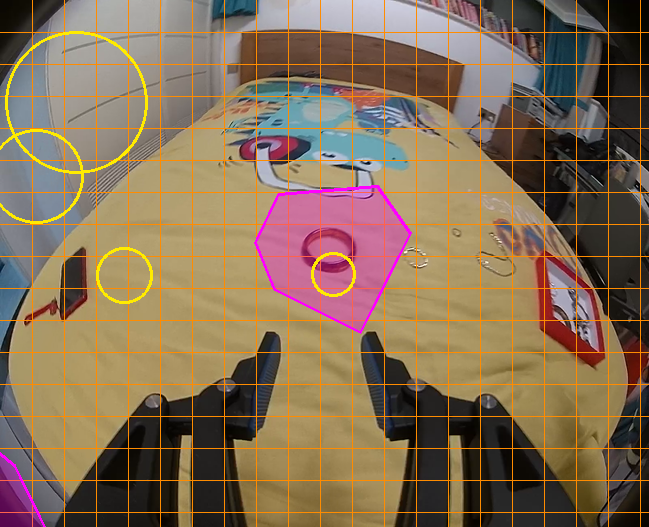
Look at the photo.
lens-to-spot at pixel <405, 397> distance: 0.074 metres
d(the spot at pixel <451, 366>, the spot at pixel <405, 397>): 0.225 metres
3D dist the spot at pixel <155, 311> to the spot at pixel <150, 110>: 1.210 metres
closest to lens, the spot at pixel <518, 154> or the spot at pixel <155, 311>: the spot at pixel <155, 311>
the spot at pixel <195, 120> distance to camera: 1.327 metres
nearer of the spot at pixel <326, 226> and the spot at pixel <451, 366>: the spot at pixel <451, 366>
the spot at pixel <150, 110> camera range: 0.823 metres
